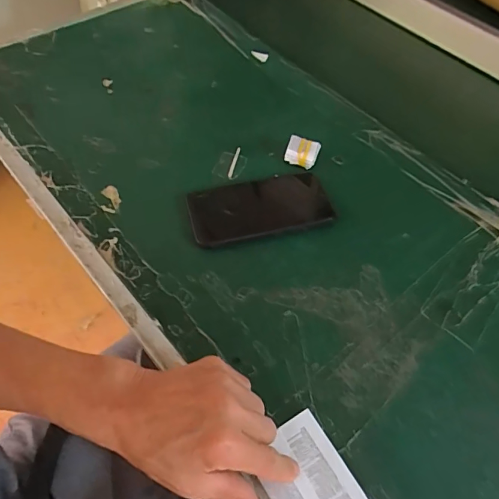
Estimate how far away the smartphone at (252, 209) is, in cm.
47.3
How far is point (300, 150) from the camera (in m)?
0.511
